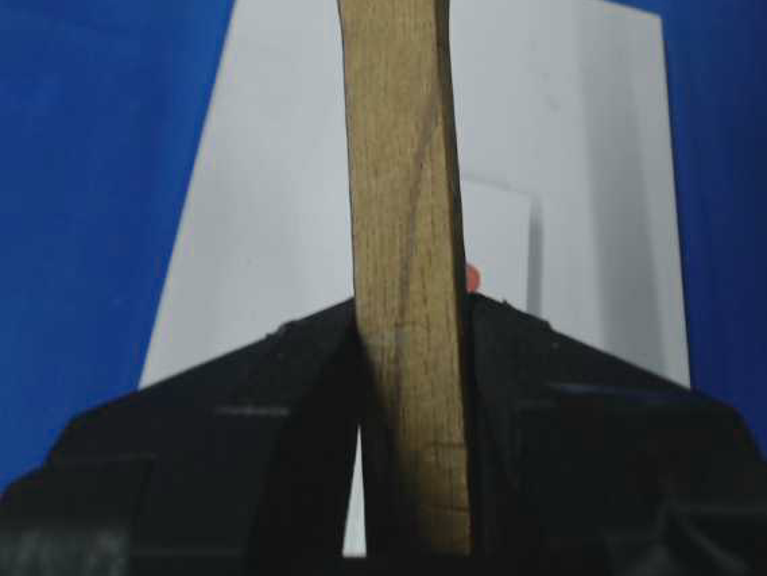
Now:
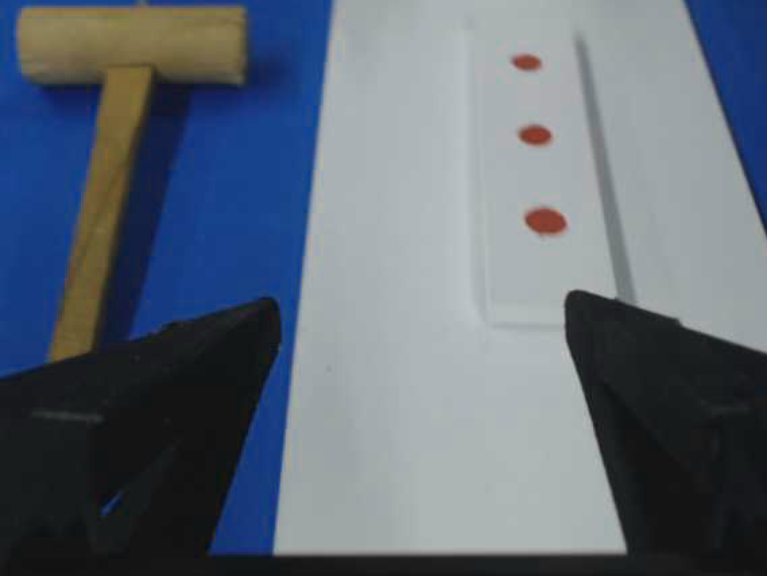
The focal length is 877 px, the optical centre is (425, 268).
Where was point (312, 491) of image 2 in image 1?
out of view
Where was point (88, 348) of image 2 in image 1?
out of view
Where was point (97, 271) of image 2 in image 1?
out of view
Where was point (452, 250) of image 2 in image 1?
out of view
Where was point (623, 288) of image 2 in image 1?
out of view
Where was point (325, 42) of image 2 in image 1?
[180, 161]
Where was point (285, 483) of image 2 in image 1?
out of view
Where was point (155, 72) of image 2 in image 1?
out of view
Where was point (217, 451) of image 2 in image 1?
on the gripper
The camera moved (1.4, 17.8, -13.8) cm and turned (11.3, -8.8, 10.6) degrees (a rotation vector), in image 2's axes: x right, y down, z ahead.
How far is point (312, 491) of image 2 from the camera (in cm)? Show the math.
Same point in image 1: out of view, so can't triangulate
Depth ≈ 33.3 cm
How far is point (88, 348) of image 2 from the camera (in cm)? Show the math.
Same point in image 1: out of view, so can't triangulate
Depth ≈ 36.0 cm
